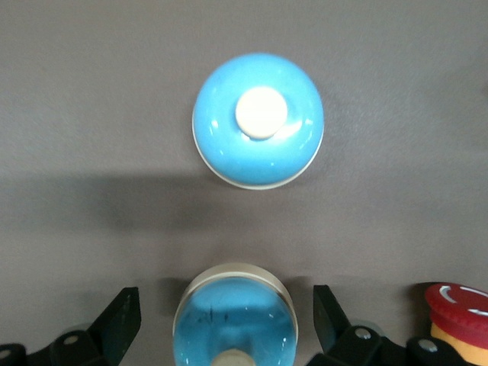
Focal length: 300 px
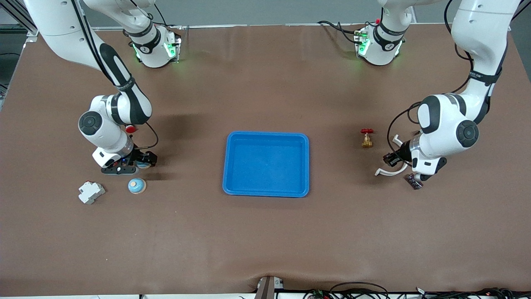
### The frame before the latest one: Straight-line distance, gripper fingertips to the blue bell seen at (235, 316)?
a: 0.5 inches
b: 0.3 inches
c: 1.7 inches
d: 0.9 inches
c

